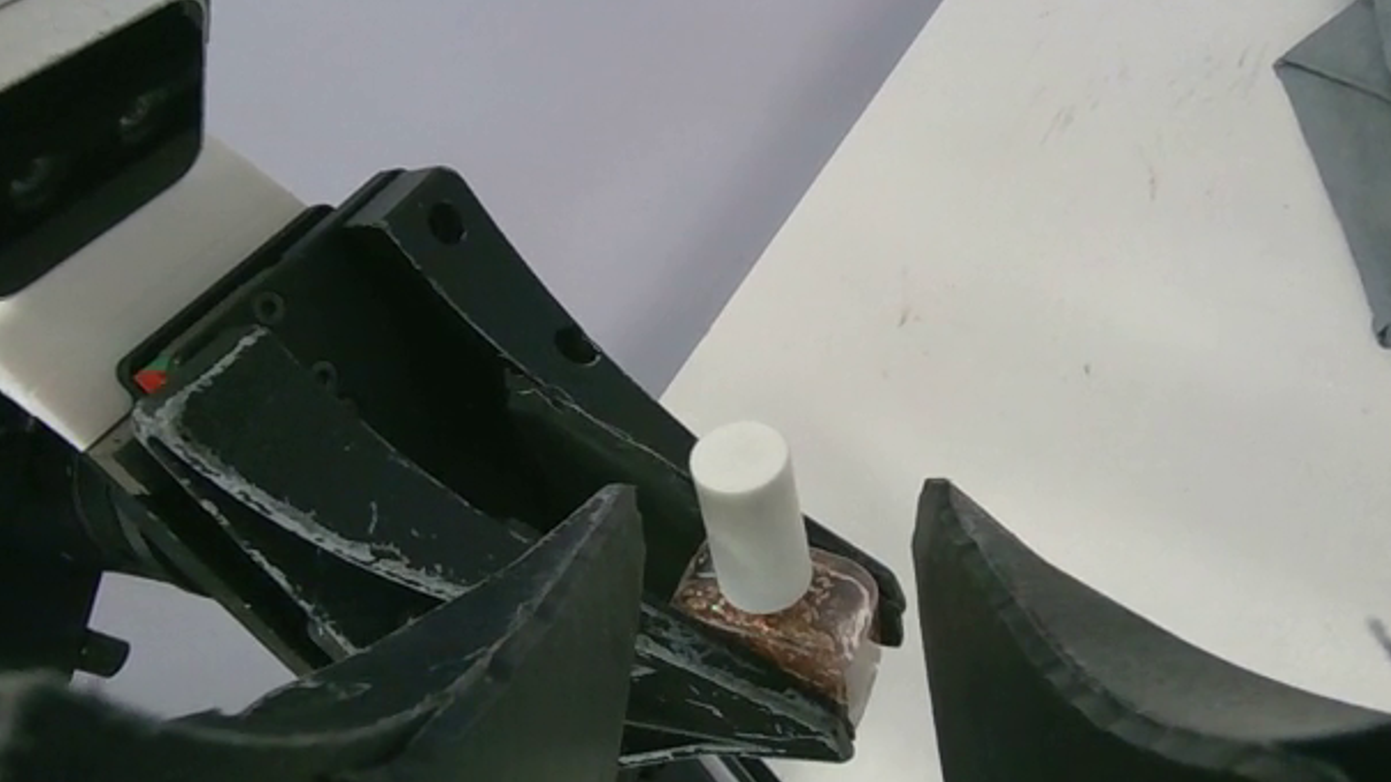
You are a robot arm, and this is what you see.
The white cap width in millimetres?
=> 14 millimeters
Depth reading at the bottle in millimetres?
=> 162 millimeters
